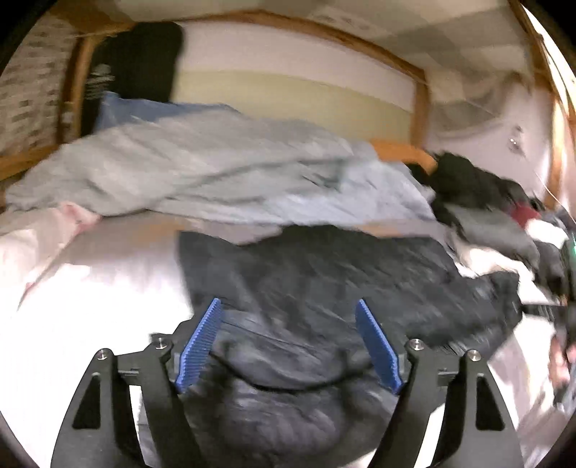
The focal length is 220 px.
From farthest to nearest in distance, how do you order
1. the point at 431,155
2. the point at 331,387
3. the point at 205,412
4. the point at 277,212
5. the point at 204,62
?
the point at 431,155, the point at 204,62, the point at 277,212, the point at 331,387, the point at 205,412

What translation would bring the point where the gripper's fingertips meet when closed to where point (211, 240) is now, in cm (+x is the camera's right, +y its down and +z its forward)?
(-9.5, -3.4, 14.1)

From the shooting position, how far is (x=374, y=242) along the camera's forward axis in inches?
16.53

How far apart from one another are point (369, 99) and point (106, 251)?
1.40 m

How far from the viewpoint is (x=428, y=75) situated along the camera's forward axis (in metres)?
0.91

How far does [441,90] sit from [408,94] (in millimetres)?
259

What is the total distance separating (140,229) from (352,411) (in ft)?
1.75

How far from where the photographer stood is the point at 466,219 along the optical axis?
0.39 metres

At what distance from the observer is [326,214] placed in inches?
23.01

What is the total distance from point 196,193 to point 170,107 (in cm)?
54.4

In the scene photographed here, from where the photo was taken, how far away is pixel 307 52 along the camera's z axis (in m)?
0.83

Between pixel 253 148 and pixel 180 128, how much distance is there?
0.824 ft

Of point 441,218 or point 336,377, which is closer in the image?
point 336,377

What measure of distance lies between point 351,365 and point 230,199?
20.04 inches

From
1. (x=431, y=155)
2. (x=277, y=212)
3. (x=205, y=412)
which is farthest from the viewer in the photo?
(x=431, y=155)

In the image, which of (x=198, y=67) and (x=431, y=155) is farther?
(x=431, y=155)

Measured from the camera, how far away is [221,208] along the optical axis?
0.54m

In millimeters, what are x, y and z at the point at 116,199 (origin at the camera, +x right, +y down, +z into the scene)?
(-455, -108, 456)

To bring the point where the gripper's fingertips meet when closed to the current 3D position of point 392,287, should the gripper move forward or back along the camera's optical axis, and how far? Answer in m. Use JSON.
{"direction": "forward", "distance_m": 0.180}

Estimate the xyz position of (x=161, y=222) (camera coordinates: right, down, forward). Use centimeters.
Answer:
(-31.1, -4.5, 48.7)

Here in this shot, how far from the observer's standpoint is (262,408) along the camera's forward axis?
13.2 centimetres

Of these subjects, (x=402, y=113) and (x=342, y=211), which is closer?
(x=342, y=211)

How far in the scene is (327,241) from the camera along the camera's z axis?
409 millimetres

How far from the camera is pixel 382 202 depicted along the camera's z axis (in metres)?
0.71

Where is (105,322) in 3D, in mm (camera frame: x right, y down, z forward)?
(-231, 105, 197)

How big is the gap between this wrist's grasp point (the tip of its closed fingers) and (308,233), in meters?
0.31

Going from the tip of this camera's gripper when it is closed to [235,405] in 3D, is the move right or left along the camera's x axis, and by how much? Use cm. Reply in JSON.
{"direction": "left", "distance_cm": 3.8}
